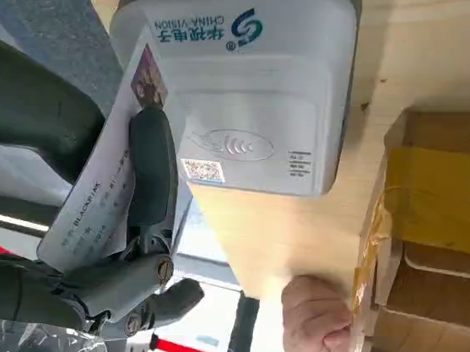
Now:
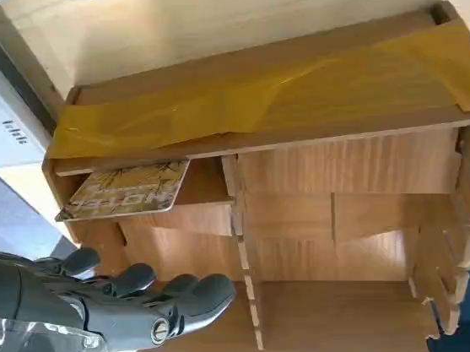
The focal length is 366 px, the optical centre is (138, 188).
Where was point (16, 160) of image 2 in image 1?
[260, 188]
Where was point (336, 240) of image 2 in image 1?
out of view
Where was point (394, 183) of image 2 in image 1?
out of view
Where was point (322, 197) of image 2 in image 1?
out of view
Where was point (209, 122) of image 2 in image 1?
out of view
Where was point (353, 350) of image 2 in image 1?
out of view
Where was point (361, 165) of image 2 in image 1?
out of view
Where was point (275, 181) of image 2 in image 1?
out of view
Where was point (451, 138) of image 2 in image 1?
out of view
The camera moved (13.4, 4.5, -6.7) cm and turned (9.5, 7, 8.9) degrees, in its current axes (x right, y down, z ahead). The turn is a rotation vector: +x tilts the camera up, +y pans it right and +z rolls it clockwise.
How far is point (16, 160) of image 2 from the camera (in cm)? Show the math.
Match in image 1: (260, 188)
Lens distortion: small
Without the rotation = (260, 188) rotated by (-9.5, -7, -8.9) degrees = (216, 233)
Shift in x = 216 - 16 = 200 px
Pixels from centre = 216 - 138 = 78 px
Depth = (focal length × move right - pixels from centre × move ahead) / shift = (366 × 13.4 - 78 × (-6.7)) / 200 = (4904.4 - (-522.6)) / 200 = 5427 / 200 = 27.1 cm
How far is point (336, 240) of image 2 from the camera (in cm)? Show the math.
Match in image 1: out of view, so can't triangulate
Depth by eye ≈ 21.4 cm
